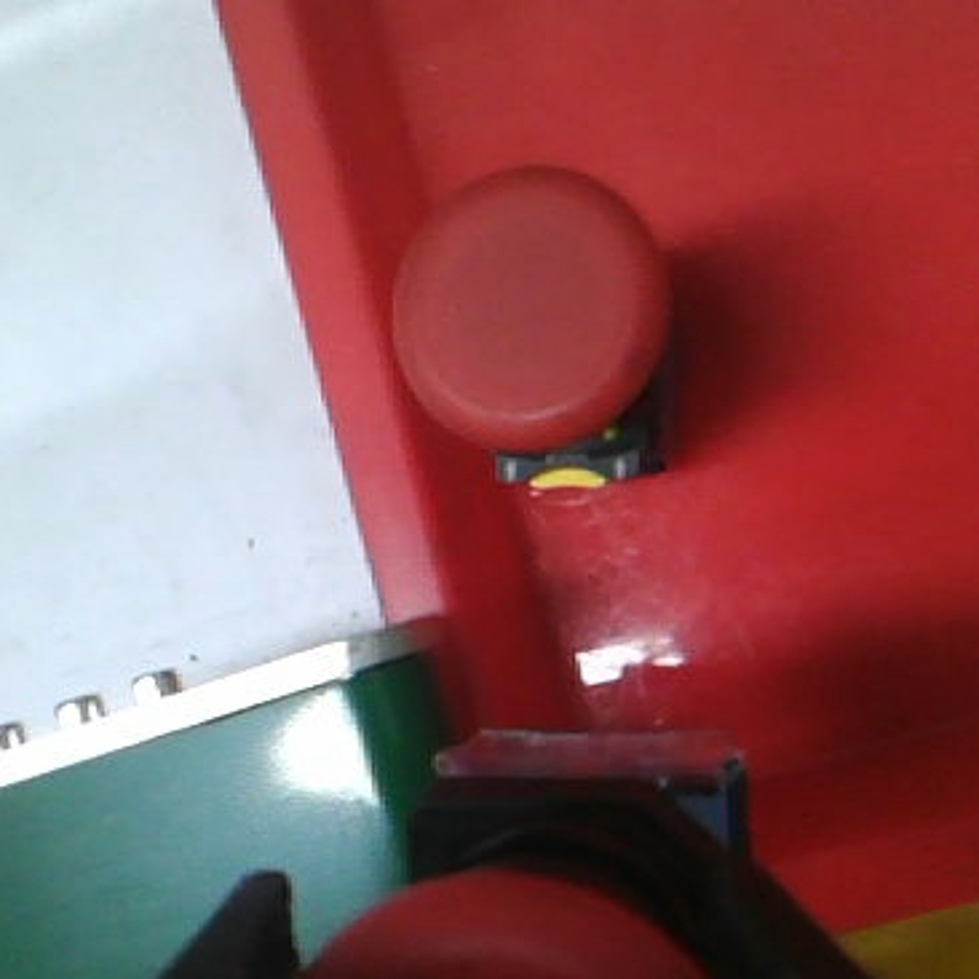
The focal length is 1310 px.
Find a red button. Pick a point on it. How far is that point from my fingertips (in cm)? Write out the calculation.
Where the fingertips would meet: at (529, 972), depth: about 11.7 cm
Red button: at (536, 279), depth: about 17.8 cm
Forward = object depth - fingertip depth = 17.8 - 11.7 = 6.1 cm
Right of the fingertips: about 0.3 cm
Down from the fingertips: about -7.7 cm
Distance = sqrt(forward^2 + right^2 + down^2) = sqrt(6.1^2 + 0.3^2 + (-7.7)^2) = 9.8 cm
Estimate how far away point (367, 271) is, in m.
0.233
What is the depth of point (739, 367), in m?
0.245
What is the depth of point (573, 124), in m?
0.253
